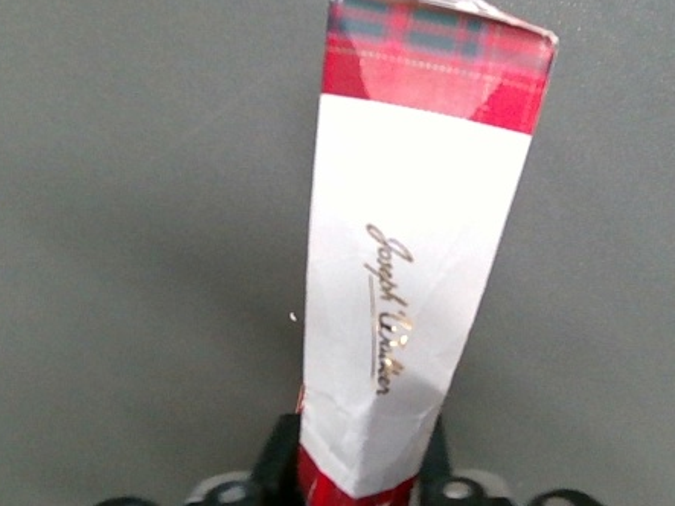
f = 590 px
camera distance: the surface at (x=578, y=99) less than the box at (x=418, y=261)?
No.
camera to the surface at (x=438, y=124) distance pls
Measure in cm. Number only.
10.5
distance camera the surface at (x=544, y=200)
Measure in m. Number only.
0.207
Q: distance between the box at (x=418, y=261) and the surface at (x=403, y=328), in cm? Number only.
1.4
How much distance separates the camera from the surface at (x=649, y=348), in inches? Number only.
8.4
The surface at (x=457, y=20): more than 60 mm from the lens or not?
Yes.
